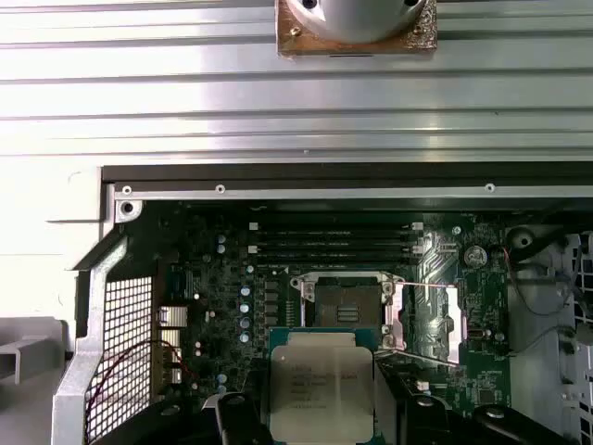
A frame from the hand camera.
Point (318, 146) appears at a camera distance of 36 centimetres.
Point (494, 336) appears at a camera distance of 32 centimetres.
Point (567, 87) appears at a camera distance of 35 centimetres.
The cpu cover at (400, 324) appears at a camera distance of 32 centimetres.
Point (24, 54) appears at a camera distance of 38 centimetres.
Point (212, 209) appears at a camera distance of 32 centimetres.
